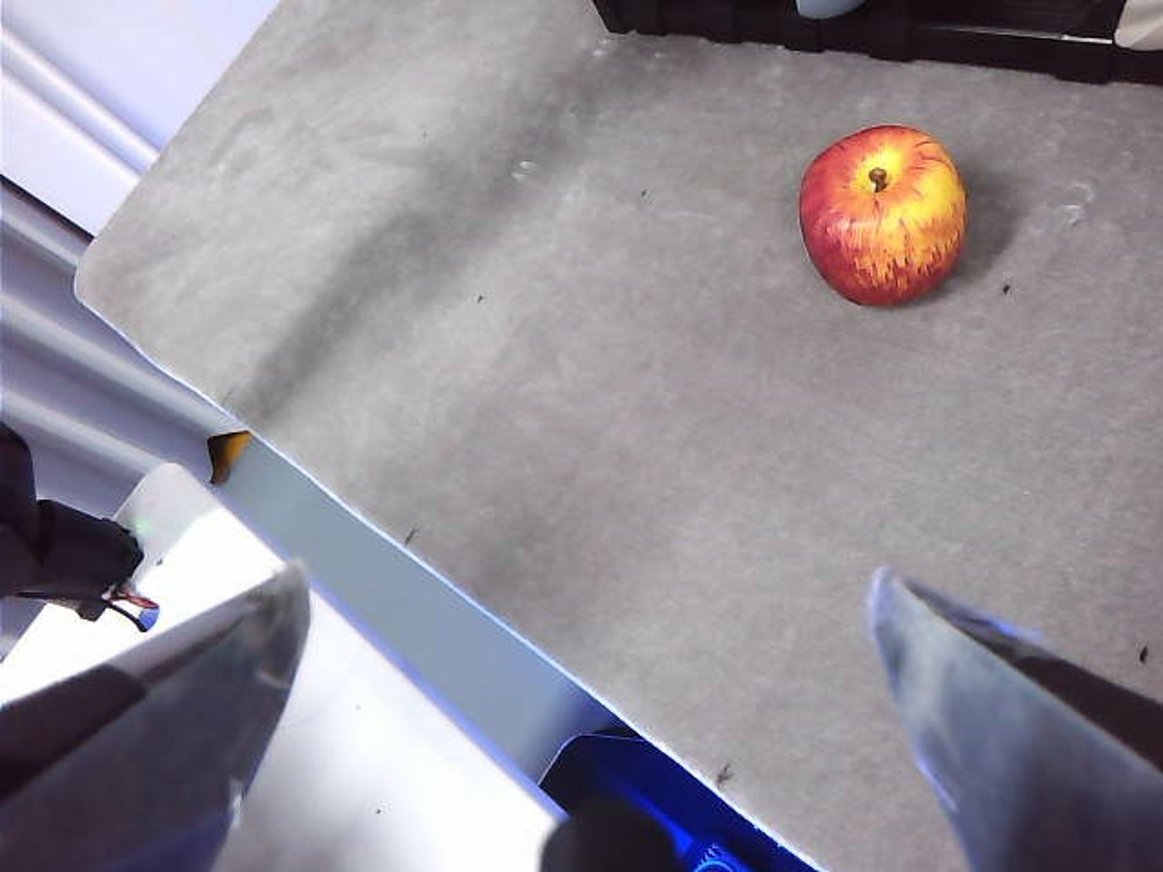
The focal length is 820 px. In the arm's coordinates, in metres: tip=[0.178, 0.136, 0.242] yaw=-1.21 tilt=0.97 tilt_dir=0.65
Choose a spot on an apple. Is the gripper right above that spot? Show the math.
Apple: at (882, 195)
Going straight down, the gripper lands at: (826, 788)
Gap right in the picture ~ 0.066 m
Gap up in the picture ~ 0.221 m
Picture right, in the arm's axes = (cos(yaw), sin(yaw)) = (cos(-1.21), sin(-1.21)) = (0.353, -0.936)
Picture up, in the arm's axes = (-sin(yaw), cos(yaw)) = (0.936, 0.353)
Move = gap right * picture right + gap up * picture up = 0.066 * (0.353, -0.936) + 0.221 * (0.936, 0.353) = (0.230, 0.016) m
New position = tip + move = (0.178, 0.136) + (0.230, 0.016) = (0.408, 0.152) m
Length of the move = sqrt(0.230**2 + 0.016**2) = 0.231 m
Lined up (within 0.02 m)? 0.231 >= 0.02, so no
